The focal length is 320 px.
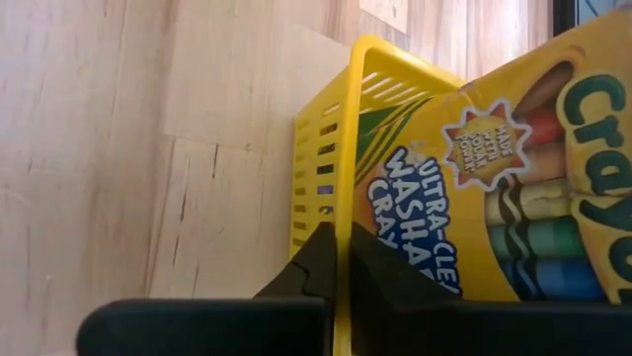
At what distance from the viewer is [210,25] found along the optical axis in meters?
0.127

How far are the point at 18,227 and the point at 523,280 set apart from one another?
0.133 meters

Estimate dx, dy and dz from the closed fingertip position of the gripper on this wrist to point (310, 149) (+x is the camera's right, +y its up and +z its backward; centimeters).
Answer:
(-1.2, 3.0, -1.5)

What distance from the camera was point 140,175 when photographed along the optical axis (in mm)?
111

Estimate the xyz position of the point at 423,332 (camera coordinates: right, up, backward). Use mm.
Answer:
(16, -22, -46)

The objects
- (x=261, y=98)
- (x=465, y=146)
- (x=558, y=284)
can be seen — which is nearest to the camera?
(x=558, y=284)

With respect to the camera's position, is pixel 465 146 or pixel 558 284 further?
pixel 465 146

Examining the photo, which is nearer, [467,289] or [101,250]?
[467,289]

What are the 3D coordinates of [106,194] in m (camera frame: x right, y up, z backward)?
(-0.069, -0.005, -0.105)

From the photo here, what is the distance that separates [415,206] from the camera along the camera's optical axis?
0.299 feet

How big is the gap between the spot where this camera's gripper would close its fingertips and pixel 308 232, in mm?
17

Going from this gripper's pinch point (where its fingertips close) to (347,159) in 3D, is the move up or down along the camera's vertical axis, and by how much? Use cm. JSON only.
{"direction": "up", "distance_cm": 2.5}

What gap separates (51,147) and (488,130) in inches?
4.92

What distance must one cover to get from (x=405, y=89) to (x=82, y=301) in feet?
0.443

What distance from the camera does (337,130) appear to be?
0.342ft

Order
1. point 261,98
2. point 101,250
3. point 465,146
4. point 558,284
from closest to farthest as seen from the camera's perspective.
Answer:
point 558,284 < point 465,146 < point 101,250 < point 261,98

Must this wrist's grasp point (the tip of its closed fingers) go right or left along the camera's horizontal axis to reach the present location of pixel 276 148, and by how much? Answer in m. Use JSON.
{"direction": "left", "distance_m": 0.027}

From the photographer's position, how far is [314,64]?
0.514 feet

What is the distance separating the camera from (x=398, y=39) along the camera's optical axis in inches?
7.66

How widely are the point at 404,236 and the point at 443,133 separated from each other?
31 mm

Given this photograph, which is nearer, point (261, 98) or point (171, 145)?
point (171, 145)

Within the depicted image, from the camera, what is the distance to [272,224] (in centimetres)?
14.0

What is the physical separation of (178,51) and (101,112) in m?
0.036

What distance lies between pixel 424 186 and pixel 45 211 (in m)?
0.113

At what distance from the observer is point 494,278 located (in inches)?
2.84

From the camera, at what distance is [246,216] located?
0.437 ft

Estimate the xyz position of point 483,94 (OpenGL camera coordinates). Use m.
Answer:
(0.043, 0.022, -0.081)
